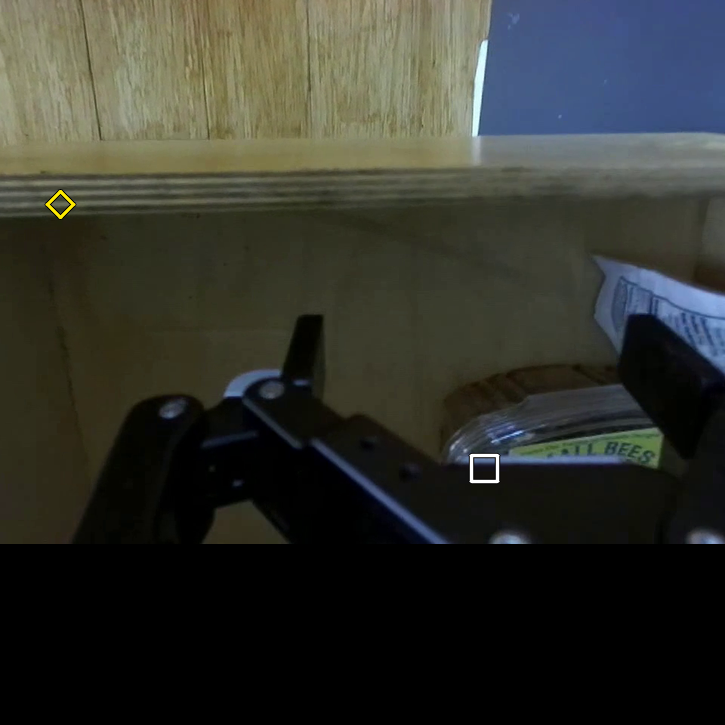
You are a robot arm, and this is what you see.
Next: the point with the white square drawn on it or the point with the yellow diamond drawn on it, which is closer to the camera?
The point with the white square drawn on it
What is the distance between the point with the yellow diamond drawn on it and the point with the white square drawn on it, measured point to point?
About 128 mm
